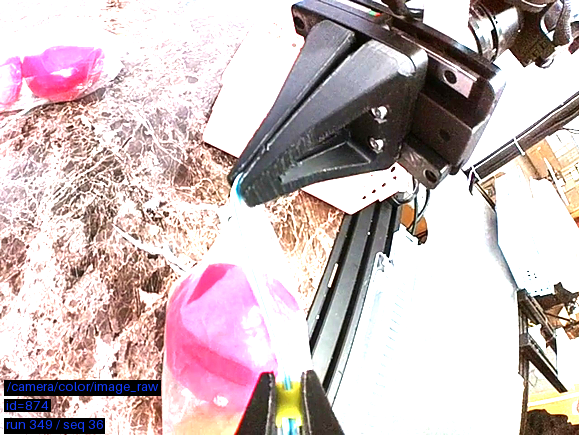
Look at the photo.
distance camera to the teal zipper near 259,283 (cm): 11
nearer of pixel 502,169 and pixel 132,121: pixel 132,121
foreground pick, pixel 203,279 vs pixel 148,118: pixel 203,279
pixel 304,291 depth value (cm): 28
